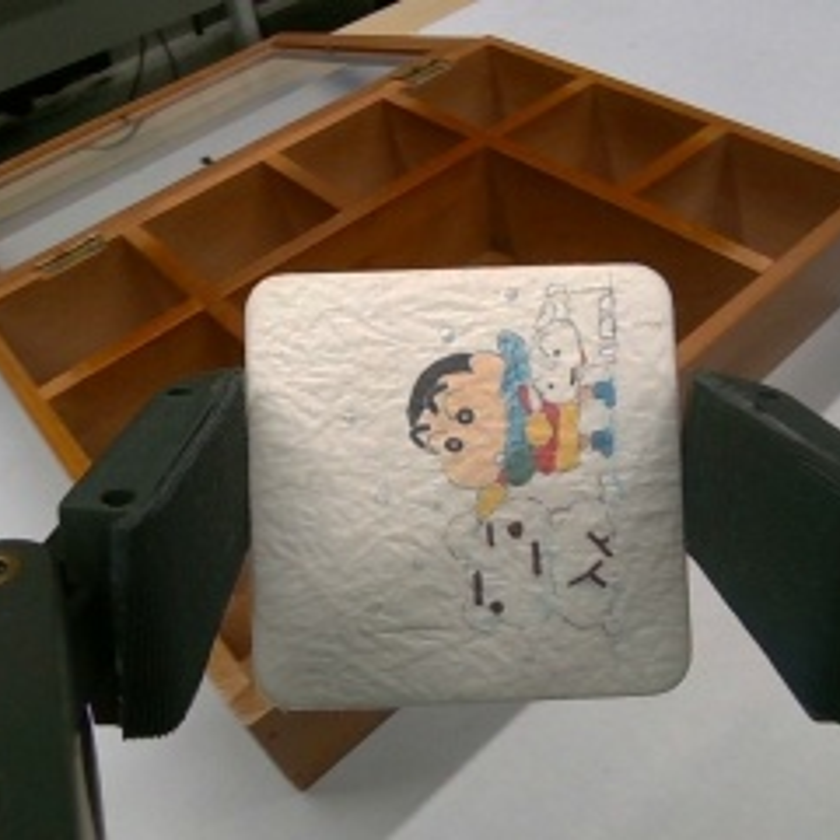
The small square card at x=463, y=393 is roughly 53mm across.
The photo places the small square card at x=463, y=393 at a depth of 94mm.
